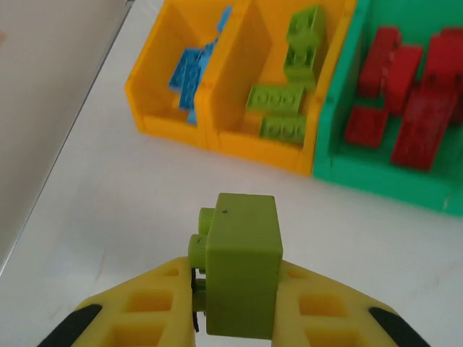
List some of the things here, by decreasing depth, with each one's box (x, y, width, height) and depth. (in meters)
- blue toy brick: [169, 48, 34, 44]; 0.394 m
- blue toy brick: [179, 62, 21, 48]; 0.370 m
- blue toy brick: [187, 109, 10, 16]; 0.346 m
- blue toy brick: [217, 6, 15, 27]; 0.333 m
- orange plastic bin: [126, 0, 231, 175]; 0.329 m
- red toy brick: [357, 27, 44, 71]; 0.273 m
- red toy brick: [345, 106, 43, 42]; 0.270 m
- red toy brick: [391, 89, 66, 82]; 0.240 m
- red toy brick: [386, 46, 37, 69]; 0.239 m
- red toy brick: [423, 35, 40, 53]; 0.226 m
- green plastic bin: [313, 0, 150, 215]; 0.213 m

